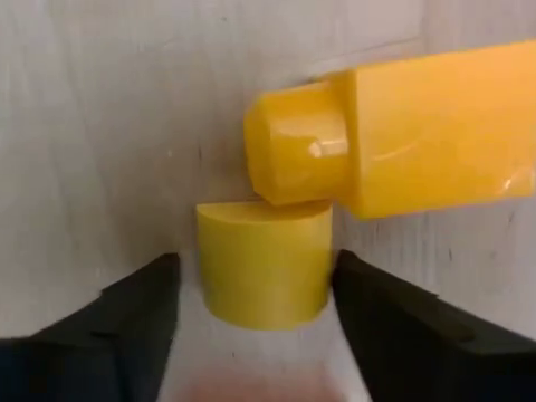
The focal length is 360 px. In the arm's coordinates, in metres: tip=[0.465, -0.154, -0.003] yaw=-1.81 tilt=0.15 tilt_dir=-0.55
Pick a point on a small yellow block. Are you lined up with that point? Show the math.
Small yellow block: at (261, 268)
Spot straight below the gripper: (262, 264)
Error right in the image ≈ -0.003 m
Error up in the image ≈ 0.009 m
Image right, in the arm's axes = (cos(yaw), sin(yaw)) = (cos(-1.81), sin(-1.81)) = (-0.237, -0.972)
Image up, in the arm's axes = (-sin(yaw), cos(yaw)) = (0.972, -0.237)
Move = error right · image right + error up · image up = -0.003 · (-0.237, -0.972) + 0.009 · (0.972, -0.237) = (0.009, 0.001) m
Goal = tip + move = (0.465, -0.154) + (0.009, 0.001) = (0.474, -0.153) m
Length of the move = √(0.009² + 0.001²) = 0.009 m
Lined up (within 0.02 m)? 0.009 < 0.02, so yes
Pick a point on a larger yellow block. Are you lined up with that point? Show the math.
Larger yellow block: at (438, 124)
Spot straight below the gripper: (262, 264)
Error right in the image ≈ 0.027 m
Error up in the image ≈ 0.042 m
Image right, in the arm's axes = (cos(yaw), sin(yaw)) = (cos(-1.81), sin(-1.81)) = (-0.237, -0.972)
Image up, in the arm's axes = (-sin(yaw), cos(yaw)) = (0.972, -0.237)
Move = error right · image right + error up · image up = 0.027 · (-0.237, -0.972) + 0.042 · (0.972, -0.237) = (0.034, -0.036) m
Goal = tip + move = (0.465, -0.154) + (0.034, -0.036) = (0.499, -0.190) m
Length of the move = √(0.034² + (-0.036)²) = 0.050 m
Lined up (within 0.02 m)? 0.050 ≥ 0.02, so no
